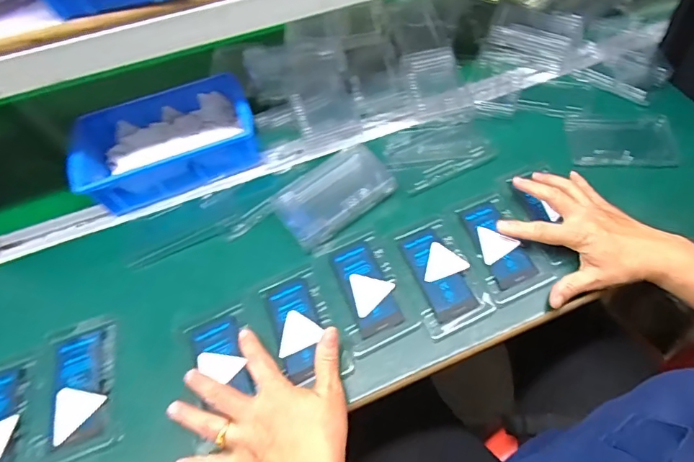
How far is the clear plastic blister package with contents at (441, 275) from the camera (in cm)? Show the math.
Opposite edges: (418, 229), (466, 327)
True size ≈ 11.7 cm
Apparent size = √((466 - 418)² + (327 - 229)²) = 109 px
Focal length ≈ 460 px
Depth = focal length × true size / apparent size = 460 × 11.7 / 109 = 49.4 cm
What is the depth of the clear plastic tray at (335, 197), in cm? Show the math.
Opposite edges: (287, 229), (381, 161)
True size ≈ 13.6 cm
Apparent size = √((381 - 287)² + (229 - 161)²) = 116 px
Depth = focal length × true size / apparent size = 460 × 13.6 / 116 = 53.9 cm
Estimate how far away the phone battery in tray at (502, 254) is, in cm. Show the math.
Opposite edges: (486, 200), (527, 292)
True size ≈ 11.2 cm
Apparent size = √((527 - 486)² + (292 - 200)²) = 101 px
Depth = focal length × true size / apparent size = 460 × 11.2 / 101 = 51.0 cm
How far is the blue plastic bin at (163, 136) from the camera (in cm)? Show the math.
Opposite edges: (67, 176), (253, 119)
True size ≈ 24.9 cm
Apparent size = √((253 - 67)² + (176 - 119)²) = 195 px
Depth = focal length × true size / apparent size = 460 × 24.9 / 195 = 58.7 cm
